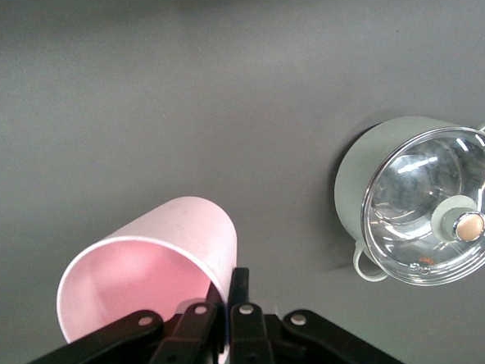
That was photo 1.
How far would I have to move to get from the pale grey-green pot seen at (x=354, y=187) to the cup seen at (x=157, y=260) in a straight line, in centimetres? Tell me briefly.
Approximately 33.0 cm.
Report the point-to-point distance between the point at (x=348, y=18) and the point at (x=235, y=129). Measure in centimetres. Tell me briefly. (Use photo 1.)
approx 25.1 cm
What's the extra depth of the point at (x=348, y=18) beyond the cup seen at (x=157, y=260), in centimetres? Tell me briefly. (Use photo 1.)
The point at (x=348, y=18) is 23.3 cm farther back.
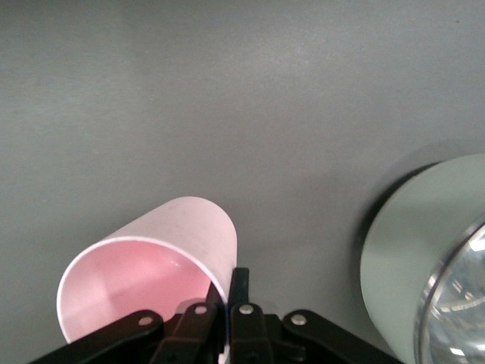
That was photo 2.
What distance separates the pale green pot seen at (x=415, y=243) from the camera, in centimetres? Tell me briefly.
Around 26.6 cm.
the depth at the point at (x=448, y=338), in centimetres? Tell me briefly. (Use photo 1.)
Its depth is about 69.8 cm.
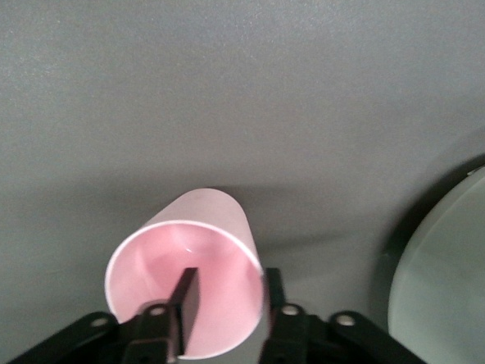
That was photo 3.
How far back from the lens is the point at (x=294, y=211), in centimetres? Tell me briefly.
It's 22.9 cm away.
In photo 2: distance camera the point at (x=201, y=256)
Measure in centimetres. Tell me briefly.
15.8 cm or so.
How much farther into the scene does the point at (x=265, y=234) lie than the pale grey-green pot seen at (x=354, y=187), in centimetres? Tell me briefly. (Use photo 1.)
Looks like 10.7 cm.
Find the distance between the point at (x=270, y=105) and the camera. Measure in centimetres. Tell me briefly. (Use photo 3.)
20.9 cm.
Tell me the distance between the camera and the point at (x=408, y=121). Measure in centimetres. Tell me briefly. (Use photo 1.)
About 49.8 cm.
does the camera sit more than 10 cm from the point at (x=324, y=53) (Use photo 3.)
yes
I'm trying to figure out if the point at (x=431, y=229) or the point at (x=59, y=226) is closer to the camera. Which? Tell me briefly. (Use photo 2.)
The point at (x=431, y=229), by the look of it.
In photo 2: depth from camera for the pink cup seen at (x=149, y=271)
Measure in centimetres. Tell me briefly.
About 24.0 cm from the camera.
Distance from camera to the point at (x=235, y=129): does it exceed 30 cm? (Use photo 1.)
yes
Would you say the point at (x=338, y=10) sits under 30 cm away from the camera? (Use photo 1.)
no
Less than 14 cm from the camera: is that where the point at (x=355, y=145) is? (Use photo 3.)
no
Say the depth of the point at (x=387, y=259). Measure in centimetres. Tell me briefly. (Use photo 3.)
Somewhere near 24.3 cm.
